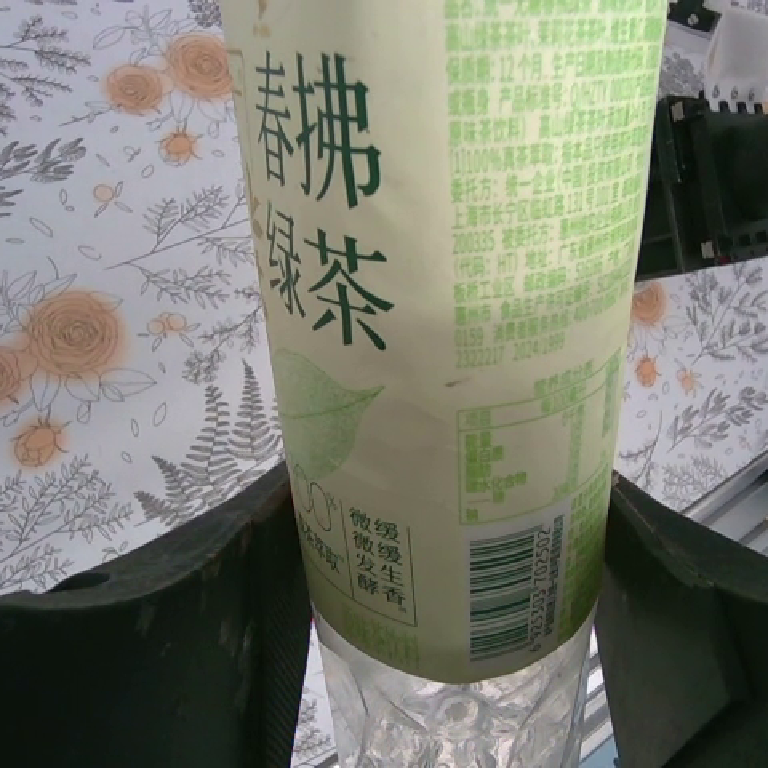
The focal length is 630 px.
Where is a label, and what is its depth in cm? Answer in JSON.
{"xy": [445, 152], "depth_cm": 6.0}
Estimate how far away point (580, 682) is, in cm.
12.0
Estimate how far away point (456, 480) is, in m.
0.08
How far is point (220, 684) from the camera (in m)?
0.08
